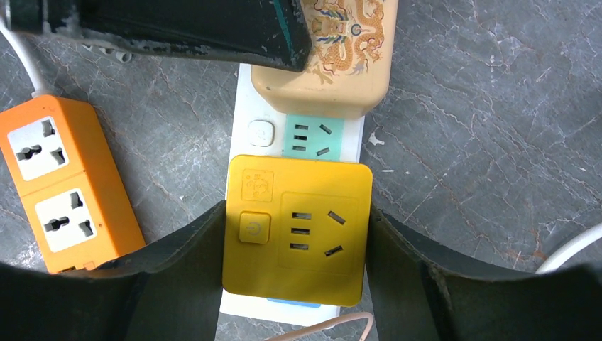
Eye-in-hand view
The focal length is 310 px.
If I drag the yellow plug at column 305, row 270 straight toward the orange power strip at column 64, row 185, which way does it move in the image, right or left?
left
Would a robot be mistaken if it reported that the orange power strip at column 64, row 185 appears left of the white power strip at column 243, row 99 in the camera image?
no
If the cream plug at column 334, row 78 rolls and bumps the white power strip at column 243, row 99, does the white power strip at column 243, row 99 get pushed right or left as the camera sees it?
left
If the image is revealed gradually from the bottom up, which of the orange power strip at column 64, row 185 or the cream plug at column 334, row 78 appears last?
the cream plug
